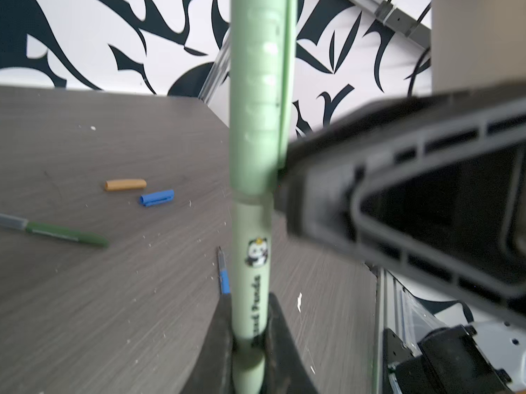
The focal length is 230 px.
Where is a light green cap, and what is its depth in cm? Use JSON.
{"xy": [259, 82], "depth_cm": 5.2}
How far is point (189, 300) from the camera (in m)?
0.300
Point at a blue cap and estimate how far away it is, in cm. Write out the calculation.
Pixel: (157, 198)
Edge pixels: (139, 202), (174, 194)
Apparent span = sqrt((174 - 139)^2 + (202 - 194)^2) = 36 px
Physical span ≈ 5.6 cm
Distance = focal length * physical span / apparent span = 230 * 5.6 / 36 = 35.8 cm
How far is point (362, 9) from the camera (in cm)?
56.4
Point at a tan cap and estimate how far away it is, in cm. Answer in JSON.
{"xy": [124, 185], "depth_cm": 35.7}
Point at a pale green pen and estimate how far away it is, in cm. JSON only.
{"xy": [250, 264], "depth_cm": 6.3}
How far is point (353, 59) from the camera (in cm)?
59.4
